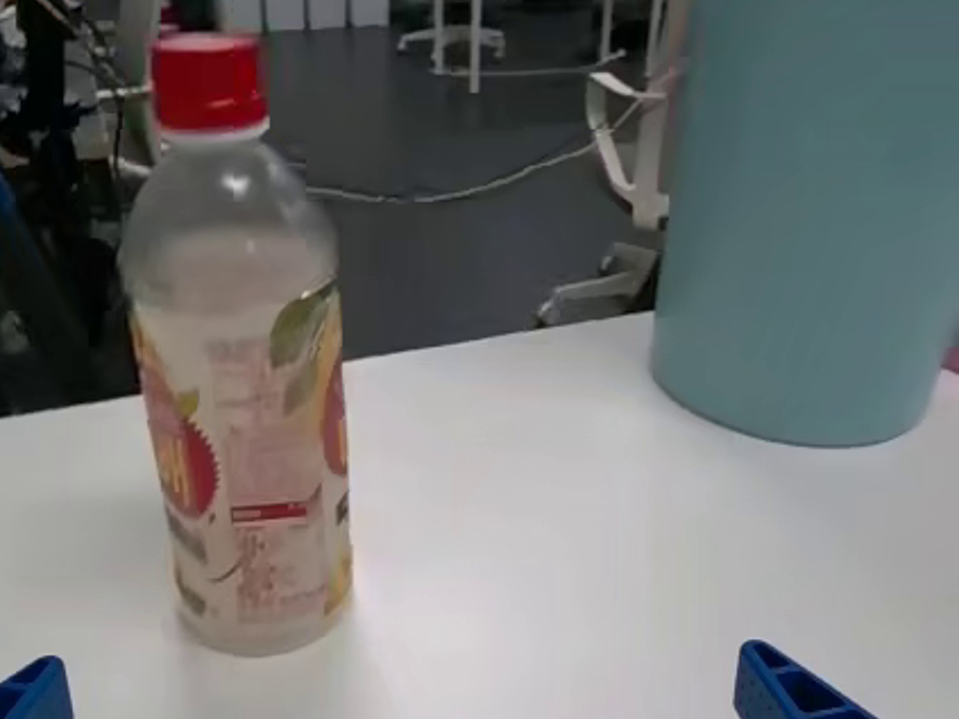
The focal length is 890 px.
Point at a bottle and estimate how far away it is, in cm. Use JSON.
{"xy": [236, 377], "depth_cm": 26.7}
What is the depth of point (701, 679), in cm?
30.9
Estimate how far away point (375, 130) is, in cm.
415.5
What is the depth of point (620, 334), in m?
0.549
